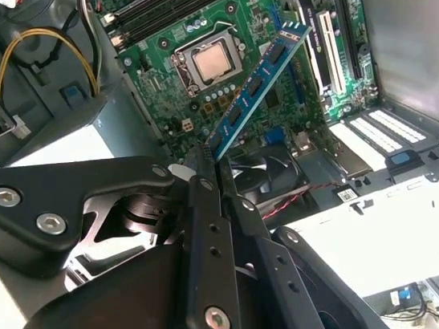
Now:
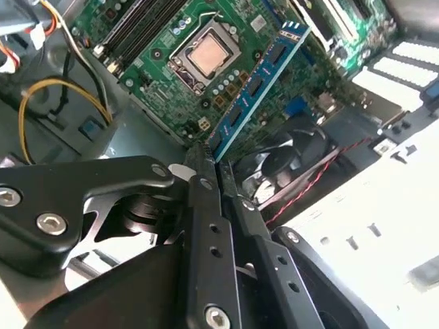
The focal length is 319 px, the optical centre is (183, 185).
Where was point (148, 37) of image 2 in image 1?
[161, 24]
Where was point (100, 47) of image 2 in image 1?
[111, 17]
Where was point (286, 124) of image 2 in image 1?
[263, 149]
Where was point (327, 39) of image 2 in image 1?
[323, 85]
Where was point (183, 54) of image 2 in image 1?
[189, 52]
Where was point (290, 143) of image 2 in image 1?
[264, 167]
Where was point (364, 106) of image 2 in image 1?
[335, 154]
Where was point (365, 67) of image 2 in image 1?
[342, 121]
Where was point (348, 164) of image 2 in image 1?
[312, 202]
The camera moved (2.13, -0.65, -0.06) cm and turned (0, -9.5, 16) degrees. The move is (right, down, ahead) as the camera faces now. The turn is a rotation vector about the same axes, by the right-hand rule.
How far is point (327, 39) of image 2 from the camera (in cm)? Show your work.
Match in image 1: (323, 85)
Lens distortion: small
Without the rotation = (323, 85) rotated by (0, 9.5, -16) degrees = (353, 31)
Shift in x = 353 - 327 = 26 px
Pixels from centre = 353 - 183 = 170 px
Depth = (focal length × move right - pixels from centre × move ahead) / shift = (319 × 2.13 - 170 × (-0.06)) / 26 = (679.47 - (-10.2)) / 26 = 689.67 / 26 = 26.5 cm
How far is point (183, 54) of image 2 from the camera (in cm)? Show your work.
Match in image 1: (189, 52)
Lens distortion: small
Without the rotation = (189, 52) rotated by (0, 9.5, -16) degrees = (204, 47)
Shift in x = 204 - 183 = 21 px
Pixels from centre = 204 - 183 = 21 px
Depth = (focal length × move right - pixels from centre × move ahead) / shift = (319 × 2.13 - 21 × (-0.06)) / 21 = (679.47 - (-1.26)) / 21 = 680.73 / 21 = 32.4 cm
